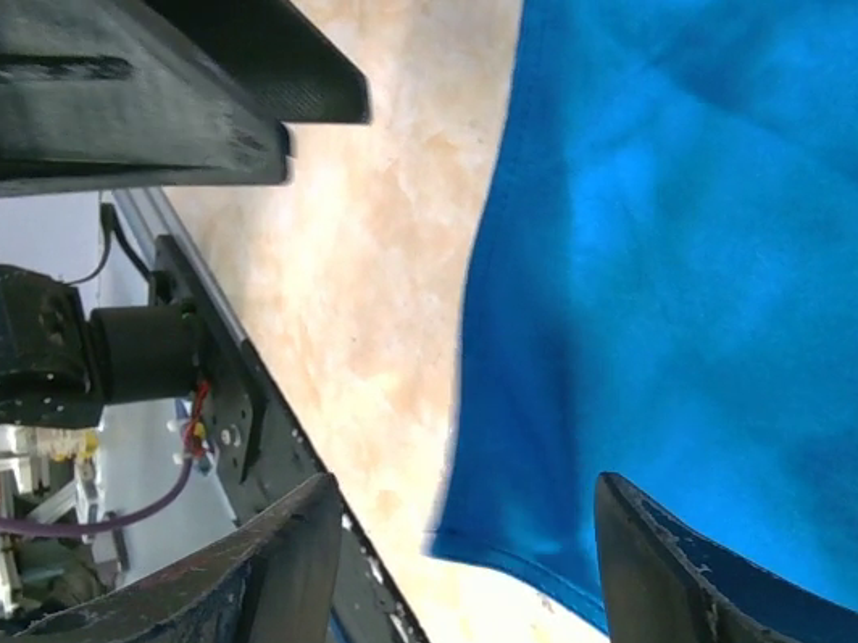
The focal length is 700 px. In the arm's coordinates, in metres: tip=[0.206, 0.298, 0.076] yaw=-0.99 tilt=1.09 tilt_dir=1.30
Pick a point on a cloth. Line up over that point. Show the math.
Cloth: at (815, 318)
Where the gripper would land: (652, 447)
Offset right in the image ≈ 0.043 m
Offset up in the image ≈ 0.036 m
Image right, in the arm's axes = (cos(yaw), sin(yaw)) = (cos(-0.99), sin(-0.99)) = (0.549, -0.836)
Image up, in the arm's axes = (-sin(yaw), cos(yaw)) = (0.836, 0.549)
Move = offset right · image right + offset up · image up = 0.043 · (0.549, -0.836) + 0.036 · (0.836, 0.549) = (0.054, -0.016) m
New position = tip + move = (0.206, 0.298) + (0.054, -0.016) = (0.260, 0.282) m
Distance to move = √(0.054² + (-0.016)²) = 0.056 m
Lined up before the move (within 0.02 m)? 0.056 ≥ 0.02, so no
